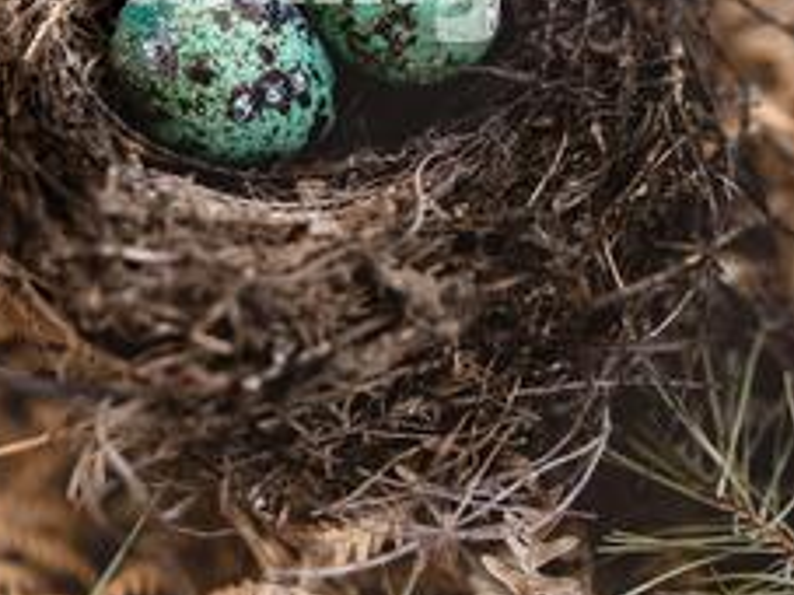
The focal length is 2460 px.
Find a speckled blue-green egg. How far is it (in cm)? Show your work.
Position in the image: (222, 68)
Endpoints: (124, 8), (327, 131)
Apparent size = sqrt((327 - 124)^2 + (131 - 8)^2) = 237 px
Physical size: about 3.0 cm
Distance = focal length * physical size / apparent size = 2460 * 3.0 / 237 = 31.1 cm
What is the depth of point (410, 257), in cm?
29.1
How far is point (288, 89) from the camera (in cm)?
31.3
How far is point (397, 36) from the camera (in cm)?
31.9
